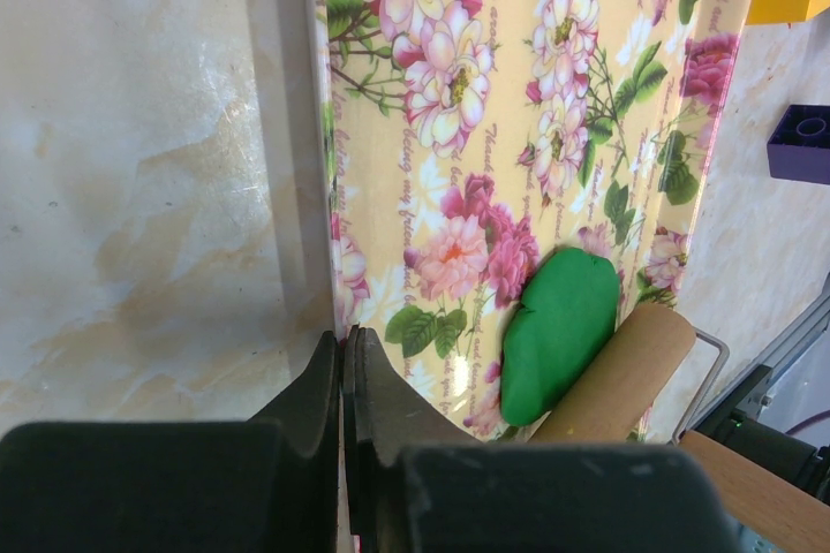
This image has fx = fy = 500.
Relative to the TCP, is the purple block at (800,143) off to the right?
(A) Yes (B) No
(A) Yes

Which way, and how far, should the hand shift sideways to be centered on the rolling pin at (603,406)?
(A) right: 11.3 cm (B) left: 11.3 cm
(A) right: 11.3 cm

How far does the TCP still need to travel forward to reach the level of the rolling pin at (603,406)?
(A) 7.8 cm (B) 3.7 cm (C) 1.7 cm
(C) 1.7 cm

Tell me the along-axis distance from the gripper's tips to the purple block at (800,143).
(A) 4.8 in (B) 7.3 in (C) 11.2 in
(B) 7.3 in

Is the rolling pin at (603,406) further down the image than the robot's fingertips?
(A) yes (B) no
(A) yes

